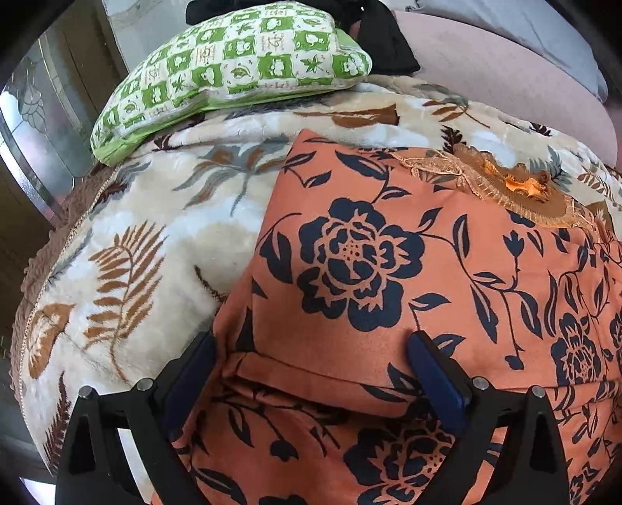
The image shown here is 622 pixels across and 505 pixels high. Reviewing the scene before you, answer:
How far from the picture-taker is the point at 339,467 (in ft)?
0.252

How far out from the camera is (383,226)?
13.0 cm

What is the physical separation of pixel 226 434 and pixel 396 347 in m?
0.095

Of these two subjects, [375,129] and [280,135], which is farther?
[280,135]

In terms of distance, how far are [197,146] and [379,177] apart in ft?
0.838

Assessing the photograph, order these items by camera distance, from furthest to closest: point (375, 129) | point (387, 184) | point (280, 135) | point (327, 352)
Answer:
point (280, 135) > point (375, 129) > point (387, 184) > point (327, 352)

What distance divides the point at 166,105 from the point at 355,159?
308 millimetres

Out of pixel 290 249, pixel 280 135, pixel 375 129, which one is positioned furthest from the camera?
pixel 280 135

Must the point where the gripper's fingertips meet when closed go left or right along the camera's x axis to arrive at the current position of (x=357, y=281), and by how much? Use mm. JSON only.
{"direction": "right", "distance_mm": 24}

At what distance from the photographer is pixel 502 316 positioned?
0.099 meters

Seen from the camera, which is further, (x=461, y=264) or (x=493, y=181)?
(x=493, y=181)

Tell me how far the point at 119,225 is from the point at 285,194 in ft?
0.742

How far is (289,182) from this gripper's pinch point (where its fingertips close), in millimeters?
91

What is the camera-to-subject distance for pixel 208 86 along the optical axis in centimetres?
23.8

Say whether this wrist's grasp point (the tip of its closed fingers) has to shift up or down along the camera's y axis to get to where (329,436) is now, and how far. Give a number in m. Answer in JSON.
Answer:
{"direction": "down", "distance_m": 0.041}

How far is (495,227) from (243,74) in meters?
0.328

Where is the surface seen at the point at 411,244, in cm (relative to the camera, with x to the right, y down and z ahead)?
(5.7, -1.3, 12.5)

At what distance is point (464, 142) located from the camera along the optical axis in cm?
20.9

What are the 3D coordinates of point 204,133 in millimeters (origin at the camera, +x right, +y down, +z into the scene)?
(-144, -182, 265)

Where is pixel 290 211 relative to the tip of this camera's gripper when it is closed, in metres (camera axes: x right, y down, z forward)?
(-0.011, -0.067, 0.005)

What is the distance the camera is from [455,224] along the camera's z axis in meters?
0.129

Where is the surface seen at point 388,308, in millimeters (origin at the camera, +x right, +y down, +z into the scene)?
(38, 20, 110)

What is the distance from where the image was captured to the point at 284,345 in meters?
0.106

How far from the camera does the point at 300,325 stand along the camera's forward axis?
10.9 centimetres

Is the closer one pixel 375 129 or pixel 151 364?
pixel 151 364

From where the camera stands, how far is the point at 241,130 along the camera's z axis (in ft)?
0.804

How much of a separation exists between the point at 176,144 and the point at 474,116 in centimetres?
45.3
